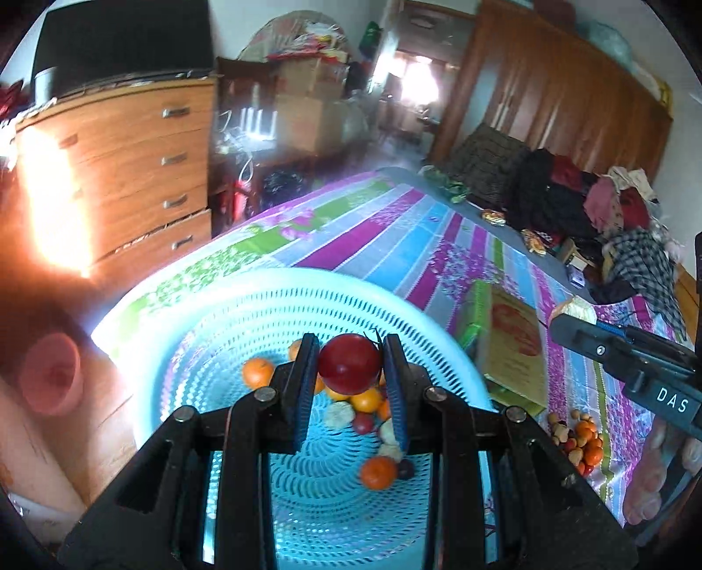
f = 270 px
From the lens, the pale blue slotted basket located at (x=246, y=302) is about 288 mm away.
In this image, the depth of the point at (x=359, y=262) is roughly 565 mm.
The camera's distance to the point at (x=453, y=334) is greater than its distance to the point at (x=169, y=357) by 300 mm.
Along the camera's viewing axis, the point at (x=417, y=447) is 63 mm out.
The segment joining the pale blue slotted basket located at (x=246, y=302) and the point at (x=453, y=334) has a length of 386 mm.
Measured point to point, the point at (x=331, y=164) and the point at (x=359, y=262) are 1366 mm apart.
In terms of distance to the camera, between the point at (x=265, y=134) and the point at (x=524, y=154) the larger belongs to the point at (x=524, y=154).
